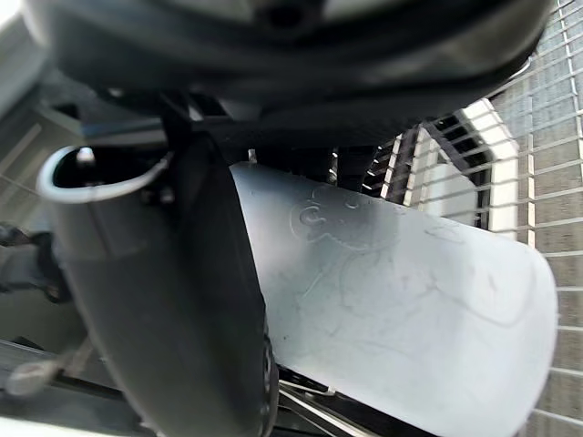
the surface at x=487, y=261 camera depth (inches)	3.1
proximity winner the surface at x=497, y=259 vs the surface at x=199, y=245	surface at x=199, y=245
the surface at x=258, y=369 depth (from camera) (inches)	2.8
the surface at x=192, y=77 distance to camera (inches)	1.9
point-to-point distance the surface at x=192, y=77–the surface at x=258, y=369 (inches)	2.7
lens-to-surface at x=361, y=208 distance (inches)	3.5
